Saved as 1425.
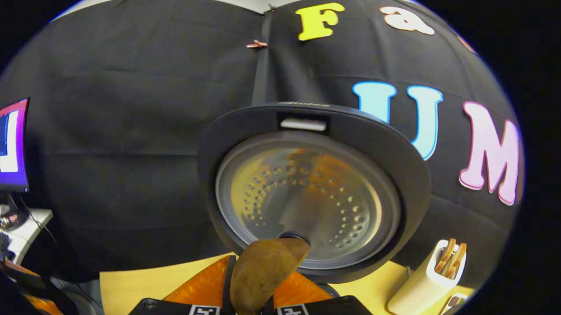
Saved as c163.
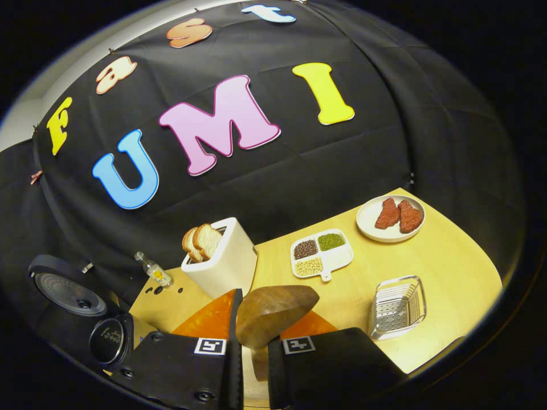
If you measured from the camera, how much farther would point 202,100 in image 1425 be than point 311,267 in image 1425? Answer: approximately 0.71 m
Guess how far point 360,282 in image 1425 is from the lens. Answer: approximately 0.37 m
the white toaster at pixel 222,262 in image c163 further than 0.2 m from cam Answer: yes
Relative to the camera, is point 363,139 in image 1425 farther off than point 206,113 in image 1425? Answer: no
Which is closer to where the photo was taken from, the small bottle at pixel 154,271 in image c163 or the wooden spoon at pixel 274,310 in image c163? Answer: the wooden spoon
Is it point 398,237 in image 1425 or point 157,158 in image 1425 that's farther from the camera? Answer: point 157,158 in image 1425
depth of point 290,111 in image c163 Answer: approximately 0.55 m
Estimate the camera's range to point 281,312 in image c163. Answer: approximately 0.06 m
